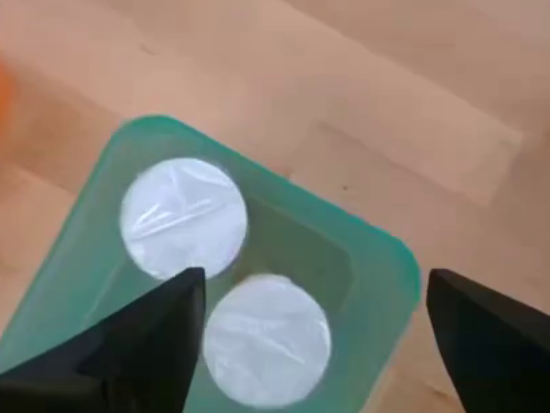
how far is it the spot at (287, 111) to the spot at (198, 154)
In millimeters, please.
Best guess: 52 millimeters.
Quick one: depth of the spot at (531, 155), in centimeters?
The depth is 22.8 centimeters.
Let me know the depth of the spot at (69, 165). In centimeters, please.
22.7 centimeters or so.
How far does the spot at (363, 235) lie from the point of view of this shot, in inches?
The camera is 8.9 inches from the spot at (363, 235).
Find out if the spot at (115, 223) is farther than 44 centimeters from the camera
No.
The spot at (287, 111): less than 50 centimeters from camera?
Yes.
